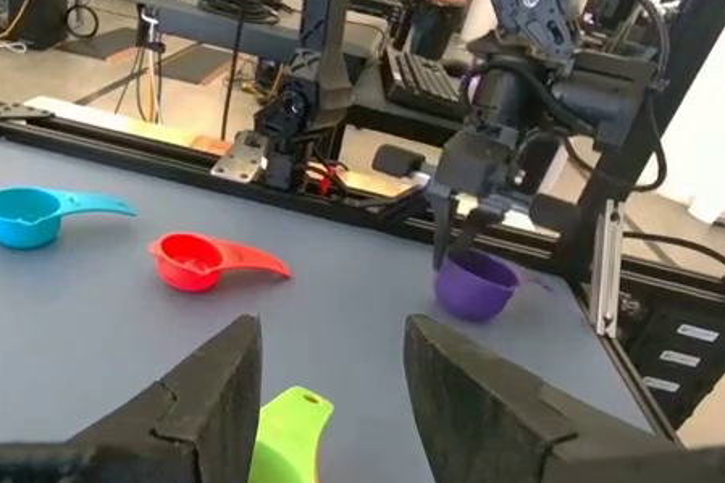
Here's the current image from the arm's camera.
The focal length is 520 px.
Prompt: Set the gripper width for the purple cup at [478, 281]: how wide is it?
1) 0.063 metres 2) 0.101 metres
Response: 1)

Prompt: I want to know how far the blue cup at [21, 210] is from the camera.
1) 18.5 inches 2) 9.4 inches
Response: 1)

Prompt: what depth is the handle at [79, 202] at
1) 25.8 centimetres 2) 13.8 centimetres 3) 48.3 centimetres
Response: 3)

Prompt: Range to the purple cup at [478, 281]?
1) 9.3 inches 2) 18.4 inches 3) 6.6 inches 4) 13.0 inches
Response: 2)

